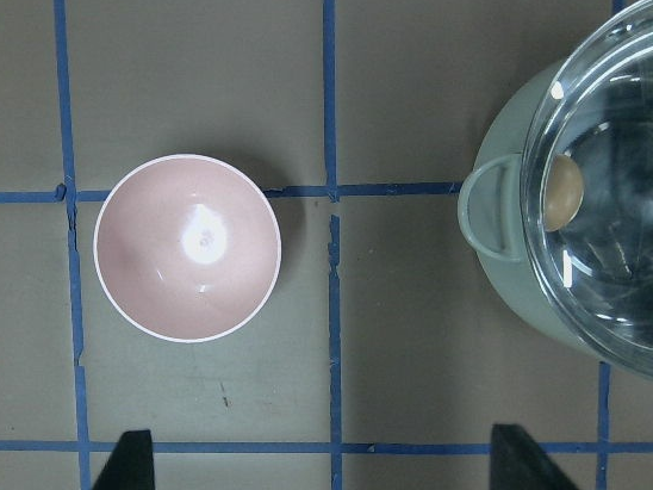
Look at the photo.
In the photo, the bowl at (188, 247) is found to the left of the gripper.
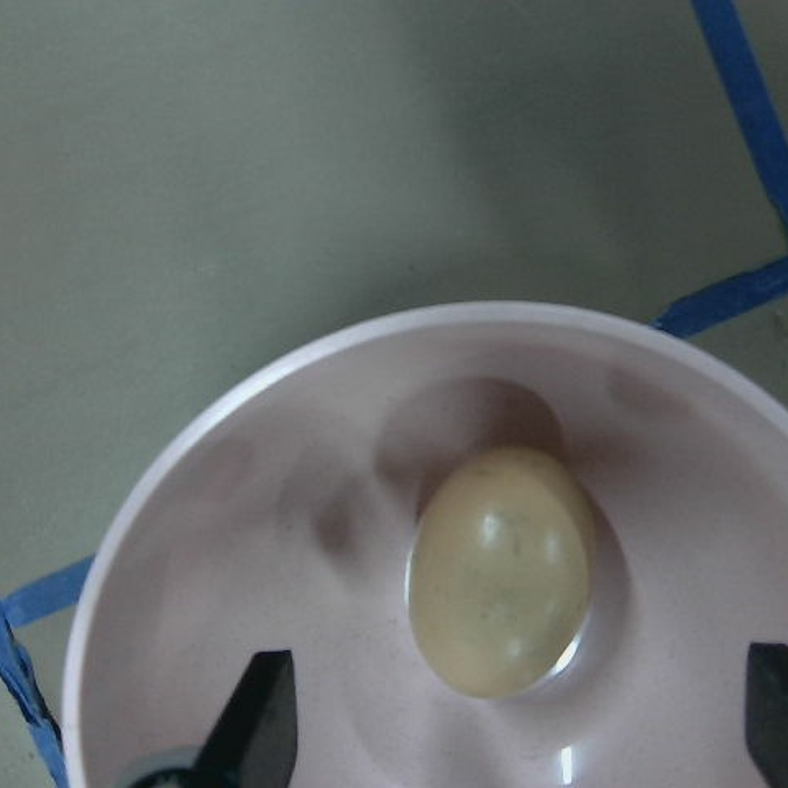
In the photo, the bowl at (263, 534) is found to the left of the gripper.
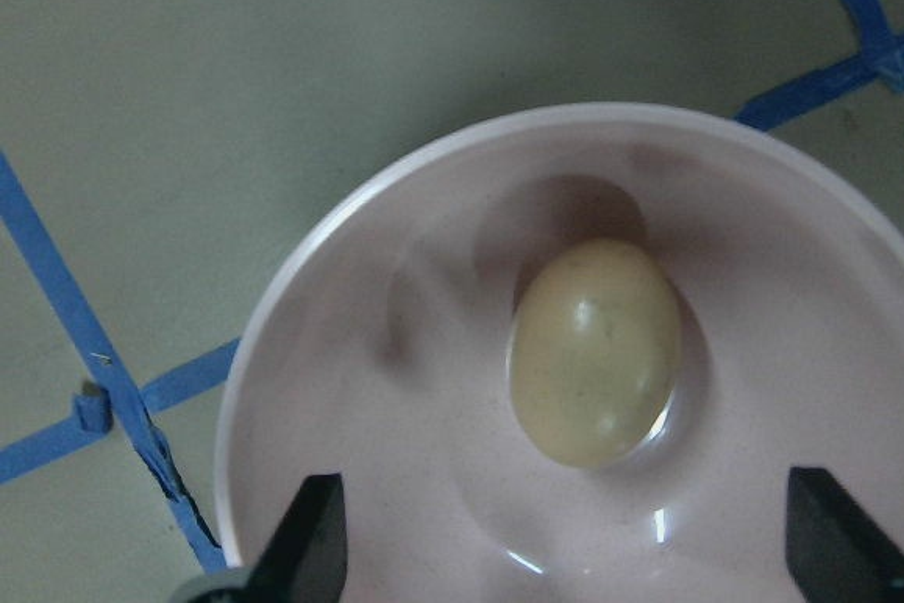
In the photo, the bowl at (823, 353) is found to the right of the gripper.
